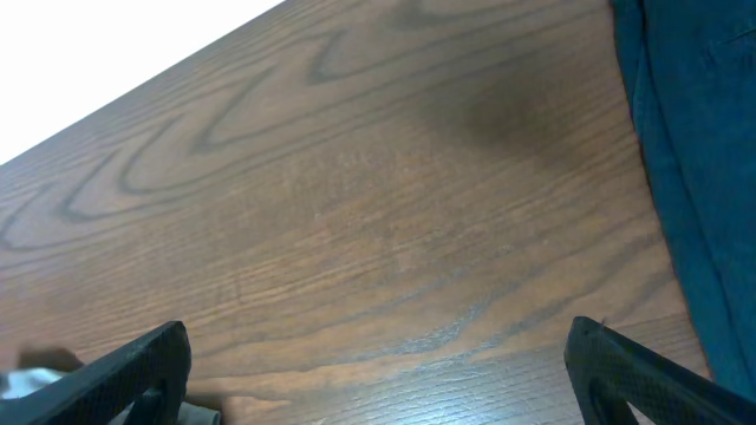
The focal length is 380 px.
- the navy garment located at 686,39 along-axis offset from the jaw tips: 18.5 centimetres.
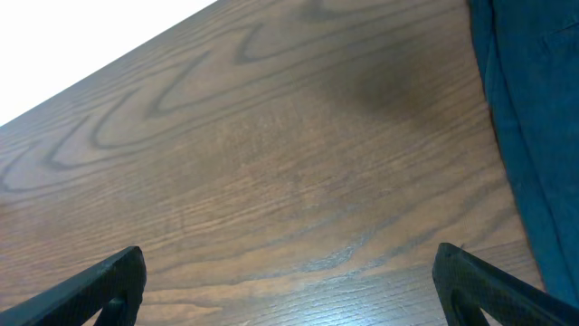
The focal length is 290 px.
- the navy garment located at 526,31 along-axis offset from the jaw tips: 18.5 centimetres.
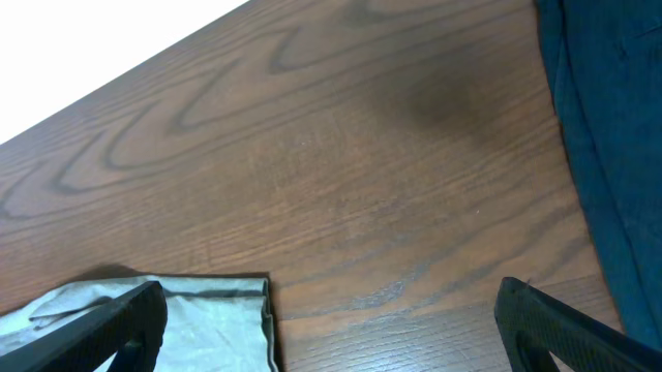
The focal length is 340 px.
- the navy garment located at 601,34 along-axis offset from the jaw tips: 18.5 centimetres.
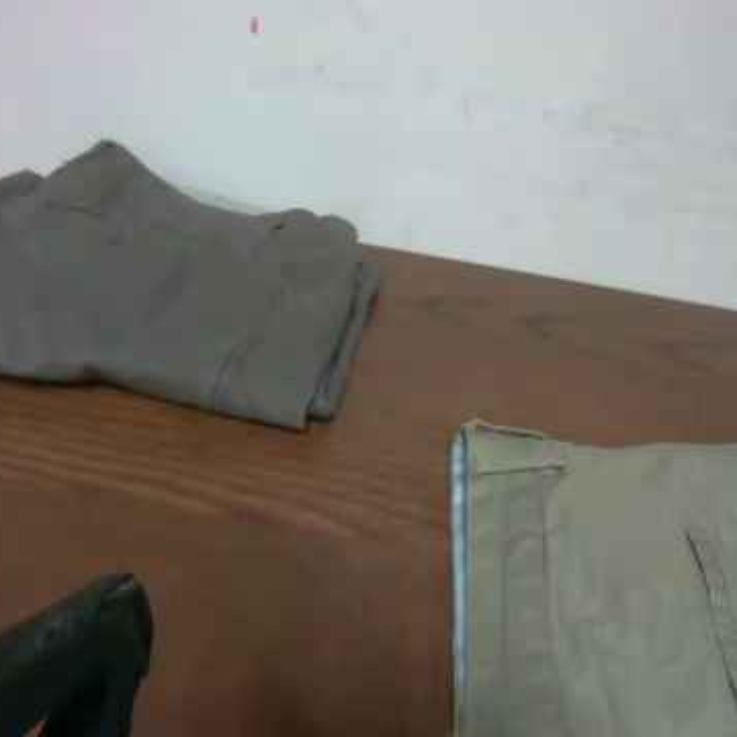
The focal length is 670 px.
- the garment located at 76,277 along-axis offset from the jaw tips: 33.4 centimetres.
